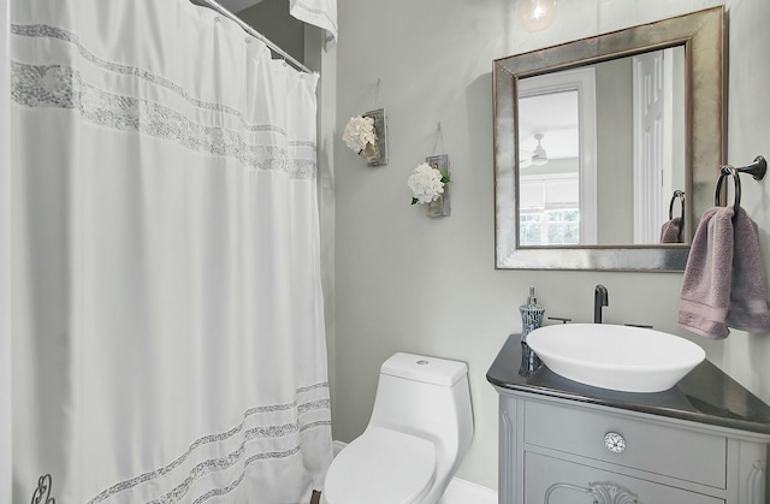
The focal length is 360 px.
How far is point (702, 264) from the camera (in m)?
0.98
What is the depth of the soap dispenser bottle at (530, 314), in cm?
136.3
